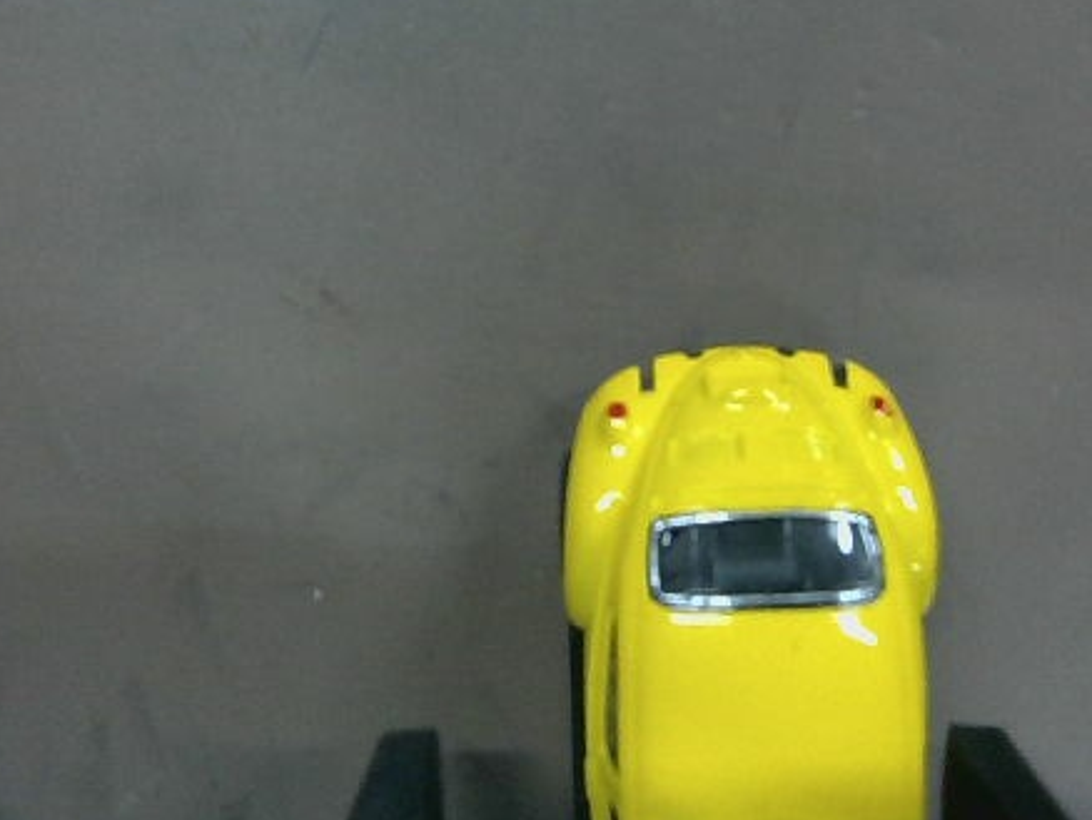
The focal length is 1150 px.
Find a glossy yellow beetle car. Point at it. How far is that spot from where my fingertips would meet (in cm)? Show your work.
Where the fingertips would meet: at (691, 791), depth ~ 16.0 cm
Glossy yellow beetle car: at (751, 509), depth ~ 13.2 cm
Ahead = object depth - fingertip depth = 13.2 - 16.0 = -2.8 cm
Right of the fingertips ~ 0.5 cm
Down from the fingertips ~ -4.3 cm
Distance = sqrt(ahead**2 + right**2 + down**2) = sqrt((-2.8)**2 + 0.5**2 + (-4.3)**2) = 5.2 cm
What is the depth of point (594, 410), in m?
0.147
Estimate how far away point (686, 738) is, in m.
0.125
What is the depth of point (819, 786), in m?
0.125
